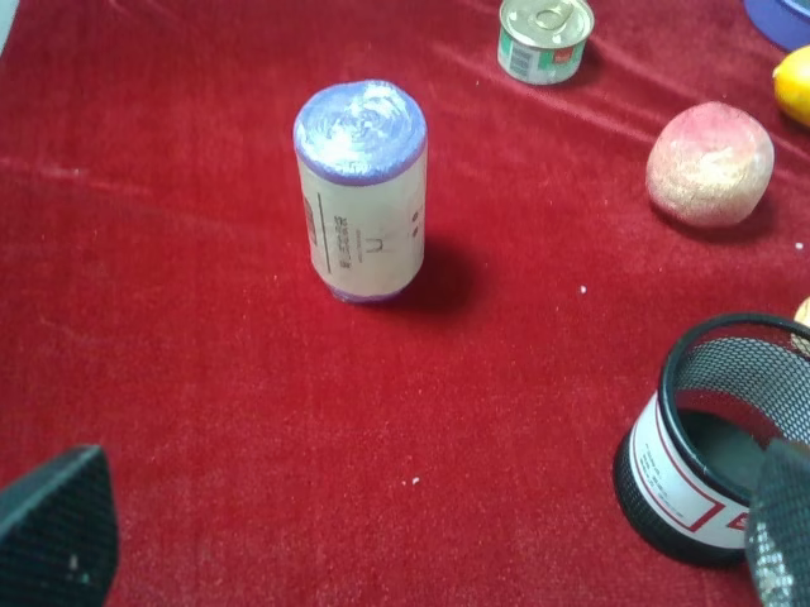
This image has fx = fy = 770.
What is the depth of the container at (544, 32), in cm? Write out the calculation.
Real size ≈ 5.9 cm
Opposite edges: (499, 42), (585, 42)
Size in the image = 585 - 499 = 86 px
Depth = focal length * real size / size in the image = 770 * 5.9 / 86 = 52.8 cm
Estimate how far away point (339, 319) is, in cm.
44.6
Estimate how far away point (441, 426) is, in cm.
41.2
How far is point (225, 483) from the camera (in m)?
0.392
